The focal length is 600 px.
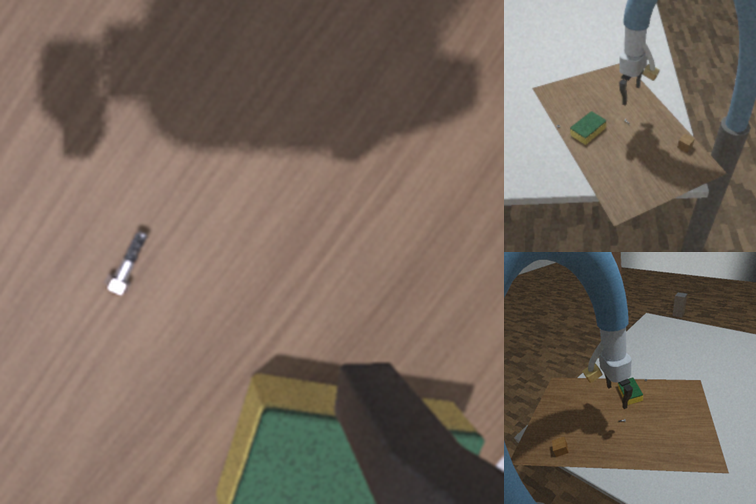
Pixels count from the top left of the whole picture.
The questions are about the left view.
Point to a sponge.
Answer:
(308, 473)

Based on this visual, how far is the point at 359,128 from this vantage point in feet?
0.699

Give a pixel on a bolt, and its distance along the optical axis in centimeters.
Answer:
(126, 264), 20.7 centimeters

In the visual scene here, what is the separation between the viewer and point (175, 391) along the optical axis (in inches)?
9.02

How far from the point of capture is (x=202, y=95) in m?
0.202

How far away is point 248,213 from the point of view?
0.215 metres

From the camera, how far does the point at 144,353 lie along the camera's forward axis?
8.78 inches

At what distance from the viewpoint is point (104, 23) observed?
19.0cm

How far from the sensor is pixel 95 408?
22.6 centimetres

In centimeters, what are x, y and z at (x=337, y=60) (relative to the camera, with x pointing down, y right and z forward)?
(-6.8, 3.2, 20.6)

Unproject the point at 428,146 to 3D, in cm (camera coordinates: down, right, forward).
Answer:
(-4.0, 6.8, 21.9)

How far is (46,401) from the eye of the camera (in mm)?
222
